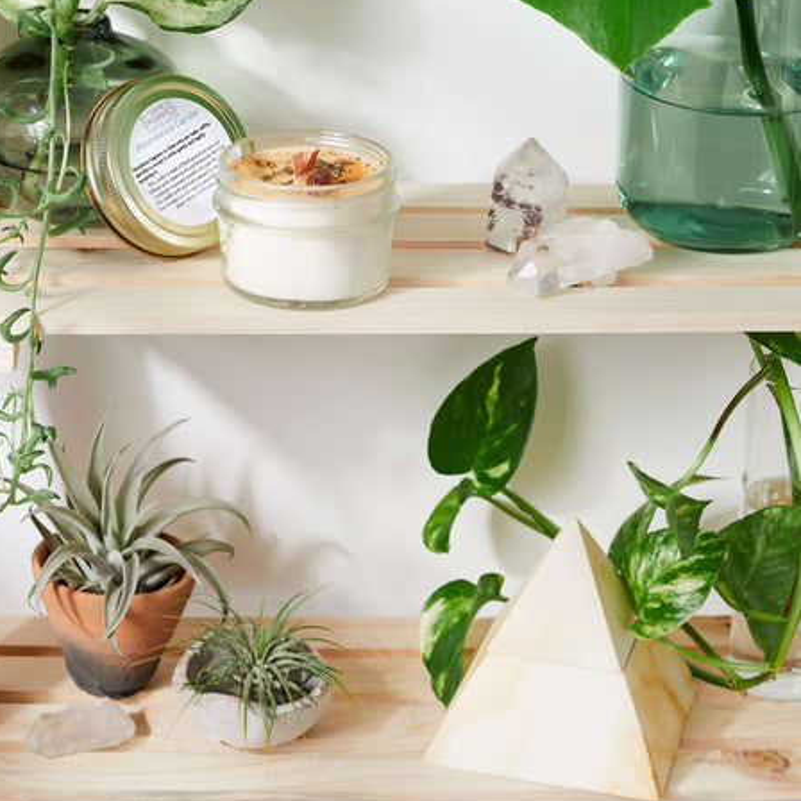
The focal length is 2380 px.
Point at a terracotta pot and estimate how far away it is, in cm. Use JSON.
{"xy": [129, 633], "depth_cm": 110.4}
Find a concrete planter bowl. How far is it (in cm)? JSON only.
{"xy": [238, 719], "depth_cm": 108.0}
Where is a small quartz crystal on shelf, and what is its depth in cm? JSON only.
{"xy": [576, 256], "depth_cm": 100.7}
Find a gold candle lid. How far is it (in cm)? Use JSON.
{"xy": [158, 161], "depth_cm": 101.6}
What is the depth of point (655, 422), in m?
1.197
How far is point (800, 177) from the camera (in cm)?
102.3
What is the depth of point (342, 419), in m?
1.188
